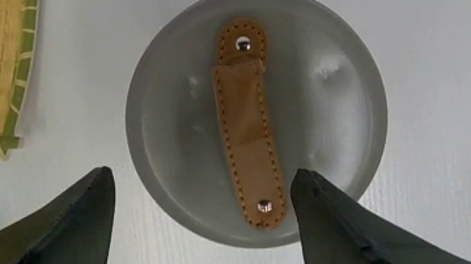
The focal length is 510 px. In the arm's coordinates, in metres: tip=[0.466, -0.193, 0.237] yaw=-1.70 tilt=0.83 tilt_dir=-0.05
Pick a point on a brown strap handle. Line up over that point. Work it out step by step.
Brown strap handle: at (244, 41)
Going straight down, the gripper lands at: (220, 159)
Gap right in the picture ≈ 0.009 m
Gap up in the picture ≈ 0.048 m
Picture right, in the arm's axes = (cos(yaw), sin(yaw)) = (cos(-1.70), sin(-1.70)) = (-0.129, -0.992)
Picture up, in the arm's axes = (-sin(yaw), cos(yaw)) = (0.992, -0.129)
Move = gap right × picture right + gap up × picture up = 0.009 × (-0.129, -0.992) + 0.048 × (0.992, -0.129) = (0.046, -0.015) m
Target = tip + move = (0.466, -0.193) + (0.046, -0.015) = (0.512, -0.208) m
Length of the move = √(0.046² + (-0.015)²) = 0.048 m
Already lined up (within 0.02 m)? 0.048 ≥ 0.02, so no
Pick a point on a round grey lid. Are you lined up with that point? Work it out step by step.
Round grey lid: at (325, 92)
Going straight down, the gripper lands at: (220, 159)
Gap right in the picture ≈ 0.042 m
Gap up in the picture ≈ 0.029 m
Picture right, in the arm's axes = (cos(yaw), sin(yaw)) = (cos(-1.70), sin(-1.70)) = (-0.129, -0.992)
Picture up, in the arm's axes = (-sin(yaw), cos(yaw)) = (0.992, -0.129)
Move = gap right × picture right + gap up × picture up = 0.042 × (-0.129, -0.992) + 0.029 × (0.992, -0.129) = (0.023, -0.045) m
Target = tip + move = (0.466, -0.193) + (0.023, -0.045) = (0.489, -0.238) m
Length of the move = √(0.023² + (-0.045)²) = 0.051 m
Lined up (within 0.02 m)? 0.051 ≥ 0.02, so no
